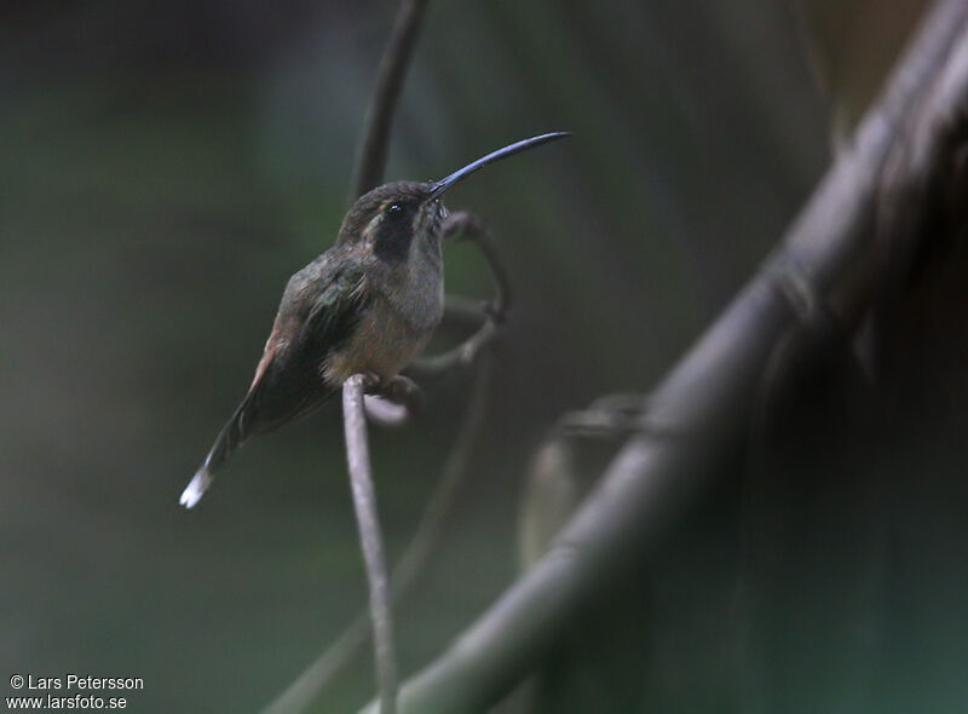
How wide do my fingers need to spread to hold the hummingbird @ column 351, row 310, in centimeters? I'd put it at 3.0 cm.
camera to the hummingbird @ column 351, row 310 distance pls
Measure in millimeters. It's about 320 mm away.
